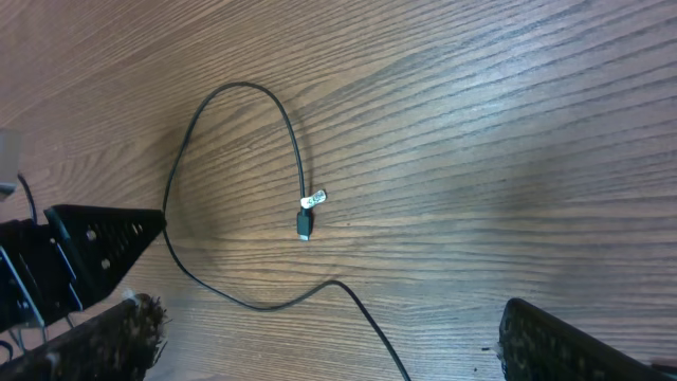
Q: How far does the camera sit from the spot at pixel [473, 50] in inches? Digits only.
A: 9.2
Q: From the camera, how far is the spot at pixel [561, 257] in inches? Digits only.
A: 9.0
Q: Between the spot at pixel [190, 278] and the spot at pixel [245, 124], which is at greater depth?
A: spot at pixel [190, 278]
